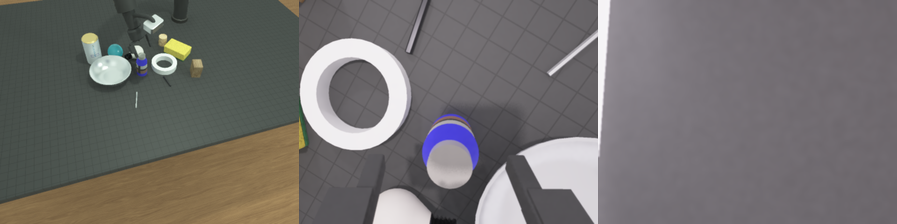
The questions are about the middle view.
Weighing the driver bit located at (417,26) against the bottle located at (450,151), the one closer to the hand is the bottle.
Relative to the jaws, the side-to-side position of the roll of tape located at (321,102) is 122 millimeters left.
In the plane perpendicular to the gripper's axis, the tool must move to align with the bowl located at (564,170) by 129 millimeters right and 80 millimeters down.
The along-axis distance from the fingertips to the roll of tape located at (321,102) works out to 115 millimeters.
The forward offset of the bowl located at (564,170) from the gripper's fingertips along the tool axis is 76 millimeters.
